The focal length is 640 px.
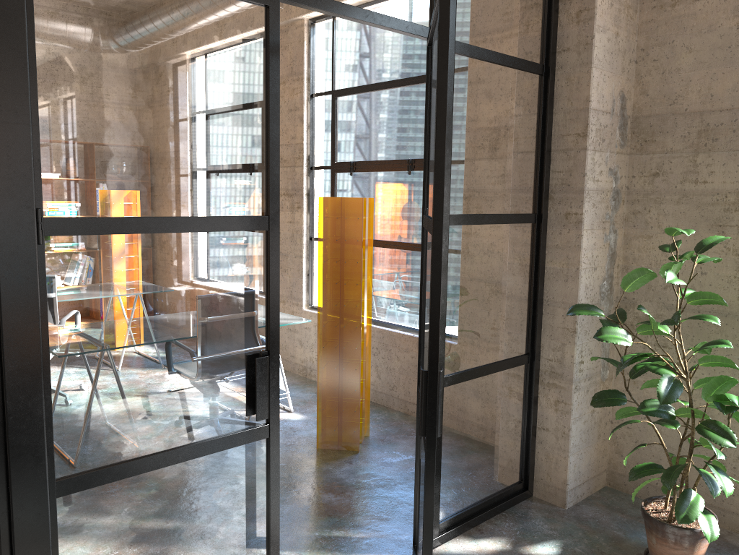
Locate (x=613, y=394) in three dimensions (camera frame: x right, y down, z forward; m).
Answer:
(1.18, 0.57, 3.10)

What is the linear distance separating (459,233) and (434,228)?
980 millimetres

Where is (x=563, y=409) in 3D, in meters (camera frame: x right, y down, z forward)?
(1.03, 0.70, 3.41)

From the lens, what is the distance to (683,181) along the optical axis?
3293 millimetres

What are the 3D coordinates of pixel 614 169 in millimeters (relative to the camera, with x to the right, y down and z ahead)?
(1304, -574, 3407)

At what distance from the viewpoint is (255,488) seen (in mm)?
2336

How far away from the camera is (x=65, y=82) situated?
1757mm

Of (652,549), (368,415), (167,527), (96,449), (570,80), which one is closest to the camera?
(96,449)

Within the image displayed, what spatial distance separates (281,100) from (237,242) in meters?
3.95

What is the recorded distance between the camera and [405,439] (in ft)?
14.4

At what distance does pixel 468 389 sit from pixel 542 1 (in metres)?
1.97

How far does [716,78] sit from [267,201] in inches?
93.0

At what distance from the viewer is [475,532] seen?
3185 millimetres

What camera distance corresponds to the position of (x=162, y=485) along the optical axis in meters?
2.08

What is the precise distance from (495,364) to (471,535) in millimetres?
847

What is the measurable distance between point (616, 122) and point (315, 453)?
105 inches

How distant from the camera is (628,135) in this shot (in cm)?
347

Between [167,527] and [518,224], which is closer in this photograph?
[167,527]

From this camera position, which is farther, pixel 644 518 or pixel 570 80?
pixel 570 80

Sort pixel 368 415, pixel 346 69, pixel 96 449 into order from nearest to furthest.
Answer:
pixel 96 449 < pixel 368 415 < pixel 346 69

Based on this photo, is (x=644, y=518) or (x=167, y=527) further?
(x=644, y=518)

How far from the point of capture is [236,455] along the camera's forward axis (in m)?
2.26

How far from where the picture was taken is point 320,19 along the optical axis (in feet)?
17.8
